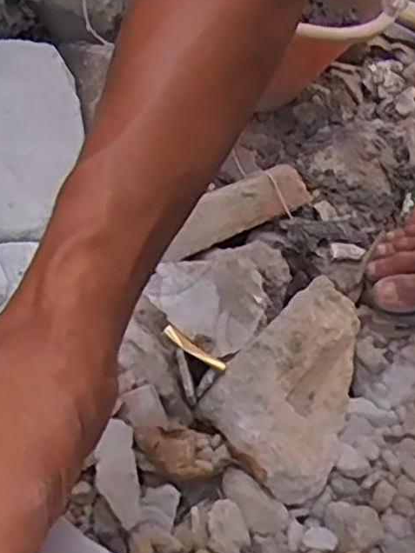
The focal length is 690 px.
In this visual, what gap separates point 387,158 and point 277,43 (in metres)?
0.390

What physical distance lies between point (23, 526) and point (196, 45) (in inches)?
8.22

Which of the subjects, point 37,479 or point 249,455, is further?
point 249,455

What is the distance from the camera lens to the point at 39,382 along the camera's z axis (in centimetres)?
23.9

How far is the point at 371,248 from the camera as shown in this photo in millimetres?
642

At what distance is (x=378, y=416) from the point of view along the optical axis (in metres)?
0.558

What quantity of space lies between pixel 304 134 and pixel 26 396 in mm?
564

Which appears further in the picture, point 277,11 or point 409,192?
point 409,192

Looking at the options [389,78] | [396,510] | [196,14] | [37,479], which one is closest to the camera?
[37,479]

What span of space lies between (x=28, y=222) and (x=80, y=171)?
12.91 inches

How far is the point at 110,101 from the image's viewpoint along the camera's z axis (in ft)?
1.002

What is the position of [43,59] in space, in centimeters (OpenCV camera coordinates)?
(-15.1, -20.1, 63.5)

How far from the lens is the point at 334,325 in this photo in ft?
1.838

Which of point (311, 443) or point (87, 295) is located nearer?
point (87, 295)

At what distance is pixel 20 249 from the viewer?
1.818 ft

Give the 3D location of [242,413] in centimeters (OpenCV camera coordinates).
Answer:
(2.6, 10.1, 52.6)

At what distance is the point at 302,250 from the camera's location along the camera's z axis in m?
0.628

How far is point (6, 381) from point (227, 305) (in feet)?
1.179

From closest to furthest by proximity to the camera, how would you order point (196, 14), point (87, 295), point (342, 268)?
point (87, 295) < point (196, 14) < point (342, 268)

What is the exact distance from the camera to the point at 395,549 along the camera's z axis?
0.487 meters

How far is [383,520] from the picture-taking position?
49.9 cm

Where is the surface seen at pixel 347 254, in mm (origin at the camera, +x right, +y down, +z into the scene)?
(133, -21, 651)

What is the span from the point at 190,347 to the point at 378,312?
0.565 ft
